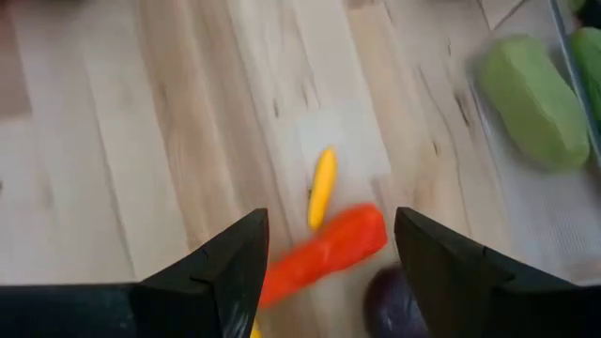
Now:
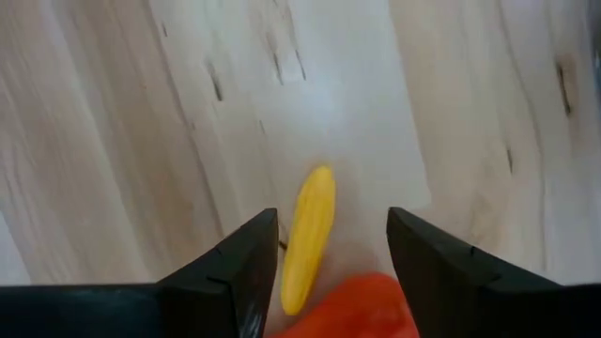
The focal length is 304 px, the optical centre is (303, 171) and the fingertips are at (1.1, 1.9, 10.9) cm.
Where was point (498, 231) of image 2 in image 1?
[433, 191]
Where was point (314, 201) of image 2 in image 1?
[325, 165]
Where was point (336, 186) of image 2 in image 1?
[336, 160]
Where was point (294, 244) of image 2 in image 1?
[315, 189]
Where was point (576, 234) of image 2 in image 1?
[482, 195]
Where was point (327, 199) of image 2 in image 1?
[332, 165]
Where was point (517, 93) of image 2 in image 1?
[435, 113]
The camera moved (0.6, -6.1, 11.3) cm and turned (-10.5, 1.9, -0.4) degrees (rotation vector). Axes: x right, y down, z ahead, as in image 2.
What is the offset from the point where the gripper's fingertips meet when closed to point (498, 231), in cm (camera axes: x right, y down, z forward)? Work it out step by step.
Same point in image 1: (433, 191)
Lens distortion: small
Corrected for the turn = (433, 191) rotated by (10.5, -1.9, 0.4) degrees = (422, 136)
Shift in y = 136 - 231 = -95 px
Pixels from centre = 136 - 171 = -35 px
Depth = (focal length * move down - pixels from centre * move ahead) / shift = (304 * (-6.1) - (-35) * 11.3) / (-95) = (-1854.4 - (-395.5)) / (-95) = -1458.9 / (-95) = 15.4 cm
Right of the camera = (x - centre x) * depth / focal length = (498 - 303) * 15.4 / 304 = 9.9 cm
Down from the camera = (y - centre y) * depth / focal length = (231 - 171) * 15.4 / 304 = 3.0 cm
Offset = (right, down, depth) - fingertips = (9.9, 3.0, 15.4) - (1.1, 1.9, 10.9) = (8.8, 1.1, 4.5) cm
Would closing now pinch that exact spot? no
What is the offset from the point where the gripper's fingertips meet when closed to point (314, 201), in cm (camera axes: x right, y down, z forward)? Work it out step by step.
Same point in image 1: (325, 165)
Lens distortion: small
Corrected for the turn = (325, 165) rotated by (10.5, -1.9, 0.4) degrees = (315, 109)
Shift in y = 109 - 201 = -92 px
Pixels from centre = 109 - 171 = -62 px
Depth = (focal length * move down - pixels from centre * move ahead) / shift = (304 * (-6.1) - (-62) * 11.3) / (-92) = (-1854.4 - (-700.6)) / (-92) = -1153.8 / (-92) = 12.5 cm
Right of the camera = (x - centre x) * depth / focal length = (314 - 303) * 12.5 / 304 = 0.5 cm
Down from the camera = (y - centre y) * depth / focal length = (201 - 171) * 12.5 / 304 = 1.2 cm
Offset = (right, down, depth) - fingertips = (0.5, 1.2, 12.5) - (1.1, 1.9, 10.9) = (-0.6, -0.7, 1.6) cm
Would closing now pinch that exact spot? no
